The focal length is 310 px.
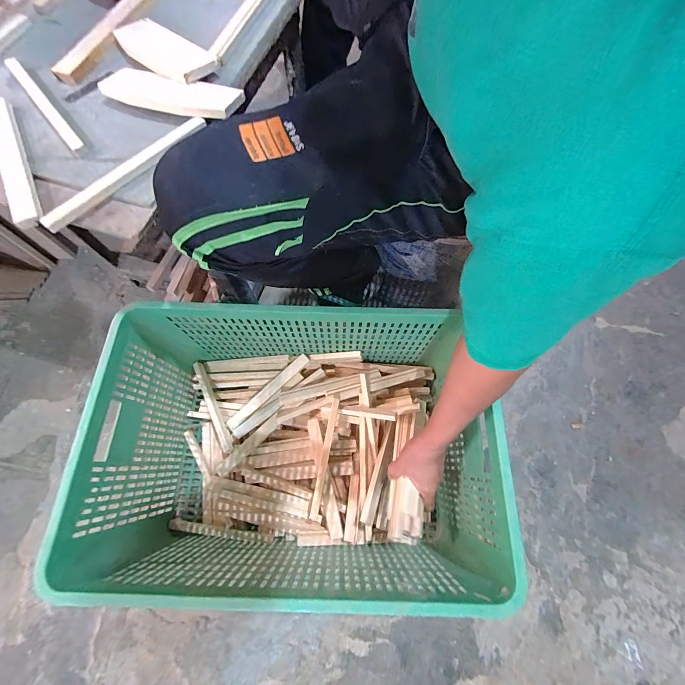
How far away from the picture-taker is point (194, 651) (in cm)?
60.1

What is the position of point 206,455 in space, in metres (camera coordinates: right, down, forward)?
(-0.303, 0.252, 0.694)

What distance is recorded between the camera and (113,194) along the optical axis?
37.6 cm

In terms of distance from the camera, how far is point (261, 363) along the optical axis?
0.735 metres

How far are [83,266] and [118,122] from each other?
25.25 inches

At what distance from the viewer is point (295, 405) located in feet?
2.226

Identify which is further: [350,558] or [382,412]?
[382,412]

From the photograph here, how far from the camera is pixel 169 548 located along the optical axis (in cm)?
56.1

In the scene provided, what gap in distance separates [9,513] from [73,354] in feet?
1.218

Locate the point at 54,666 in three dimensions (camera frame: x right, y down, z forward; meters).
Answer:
(-0.553, 0.621, 0.598)

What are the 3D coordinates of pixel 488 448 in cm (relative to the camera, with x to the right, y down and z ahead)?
(21.7, 15.8, 46.3)

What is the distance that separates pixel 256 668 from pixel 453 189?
0.876m

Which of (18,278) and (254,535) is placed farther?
(18,278)

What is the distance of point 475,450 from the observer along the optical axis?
50.7 cm

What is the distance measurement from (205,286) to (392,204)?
0.540 metres

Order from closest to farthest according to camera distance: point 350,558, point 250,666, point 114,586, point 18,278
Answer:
point 114,586, point 350,558, point 250,666, point 18,278

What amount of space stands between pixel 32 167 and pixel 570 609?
1.150 m

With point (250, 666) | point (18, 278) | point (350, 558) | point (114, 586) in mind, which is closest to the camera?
point (114, 586)

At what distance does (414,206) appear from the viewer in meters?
0.366

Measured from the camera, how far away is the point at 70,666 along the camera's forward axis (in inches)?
23.54

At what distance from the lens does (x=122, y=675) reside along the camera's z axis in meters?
0.583

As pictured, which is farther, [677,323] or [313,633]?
[677,323]

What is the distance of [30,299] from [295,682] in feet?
3.669
